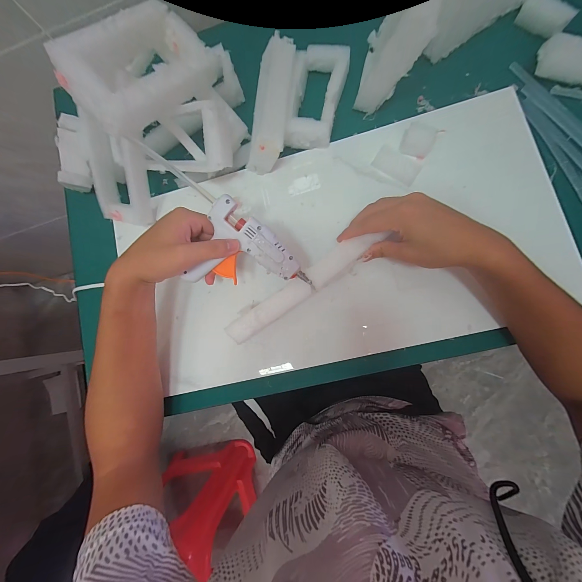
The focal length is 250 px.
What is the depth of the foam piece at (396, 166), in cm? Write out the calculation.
Endpoints: (377, 153), (417, 175)
Real size ≈ 6.2 cm
Size in the image = sqrt((417 - 377)^2 + (175 - 153)^2) = 46 px
Distance = focal length * real size / size in the image = 250 * 6.2 / 46 = 33.7 cm
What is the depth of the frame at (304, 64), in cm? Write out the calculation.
Endpoints: (324, 44), (309, 149)
Real size ≈ 14.8 cm
Size in the image = sqrt((324 - 309)^2 + (149 - 44)^2) = 106 px
Distance = focal length * real size / size in the image = 250 * 14.8 / 106 = 34.9 cm
